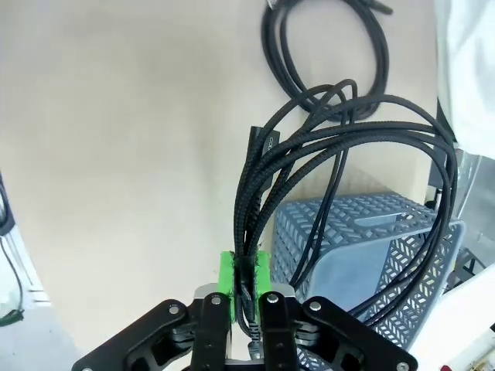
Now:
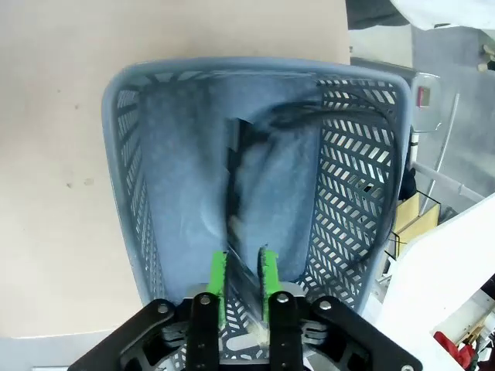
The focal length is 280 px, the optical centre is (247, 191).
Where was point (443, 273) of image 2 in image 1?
[458, 320]
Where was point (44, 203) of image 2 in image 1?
[196, 287]
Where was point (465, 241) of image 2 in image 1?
[479, 294]
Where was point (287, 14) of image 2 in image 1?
[396, 155]
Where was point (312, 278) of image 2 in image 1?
hidden
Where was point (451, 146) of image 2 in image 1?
[473, 192]
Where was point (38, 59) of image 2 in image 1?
[211, 179]
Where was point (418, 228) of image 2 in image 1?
hidden
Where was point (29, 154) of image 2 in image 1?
[191, 252]
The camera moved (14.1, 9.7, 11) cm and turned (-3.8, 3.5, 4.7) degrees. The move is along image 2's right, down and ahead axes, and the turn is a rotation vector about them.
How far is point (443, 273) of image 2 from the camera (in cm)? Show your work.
In image 1: (458, 320)
Lens distortion: too large to triangulate
Estimated depth ≈ 66.1 cm
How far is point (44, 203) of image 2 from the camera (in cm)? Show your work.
In image 1: (196, 287)
Lens distortion: too large to triangulate
Estimated depth ≈ 25.0 cm
